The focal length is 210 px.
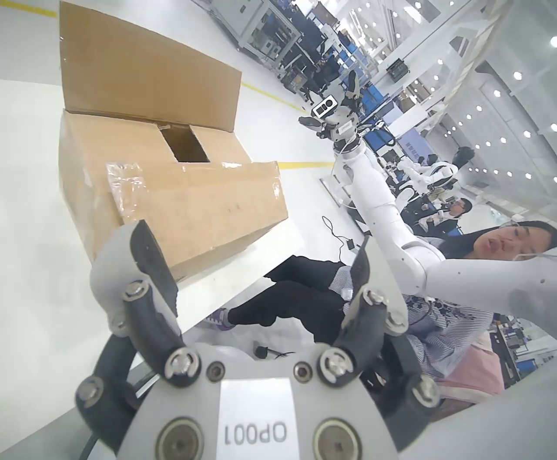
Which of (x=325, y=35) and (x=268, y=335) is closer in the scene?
(x=268, y=335)

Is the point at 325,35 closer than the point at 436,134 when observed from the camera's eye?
Yes

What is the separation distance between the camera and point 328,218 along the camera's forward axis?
8.690ft

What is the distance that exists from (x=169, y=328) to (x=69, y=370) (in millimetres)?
310

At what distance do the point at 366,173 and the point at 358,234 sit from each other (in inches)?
109.24

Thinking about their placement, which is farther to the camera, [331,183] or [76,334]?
[331,183]

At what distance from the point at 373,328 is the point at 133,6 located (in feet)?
11.687

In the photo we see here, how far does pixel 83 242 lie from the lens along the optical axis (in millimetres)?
313

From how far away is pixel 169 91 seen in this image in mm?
315

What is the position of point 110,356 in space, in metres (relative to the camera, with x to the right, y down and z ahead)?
(-0.053, 0.045, 0.068)

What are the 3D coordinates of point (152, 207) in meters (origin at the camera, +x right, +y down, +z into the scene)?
(-0.128, -0.023, 0.236)

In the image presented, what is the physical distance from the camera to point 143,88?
28.8 cm

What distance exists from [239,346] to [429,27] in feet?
28.715

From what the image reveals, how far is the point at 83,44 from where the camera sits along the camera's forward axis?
0.201 m

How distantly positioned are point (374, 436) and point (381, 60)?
9.253m

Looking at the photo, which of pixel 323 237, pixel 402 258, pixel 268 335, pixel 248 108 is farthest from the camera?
pixel 248 108

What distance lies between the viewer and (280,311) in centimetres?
82.7

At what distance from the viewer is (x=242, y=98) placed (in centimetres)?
273.9

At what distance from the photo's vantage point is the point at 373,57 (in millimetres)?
6396

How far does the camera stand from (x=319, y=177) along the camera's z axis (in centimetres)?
318.0

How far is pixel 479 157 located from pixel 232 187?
8.357 m

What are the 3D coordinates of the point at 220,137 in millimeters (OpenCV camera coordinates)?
(-88, -176, 410)

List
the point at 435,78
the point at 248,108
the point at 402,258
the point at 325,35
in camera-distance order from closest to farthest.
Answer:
the point at 402,258 < the point at 248,108 < the point at 325,35 < the point at 435,78
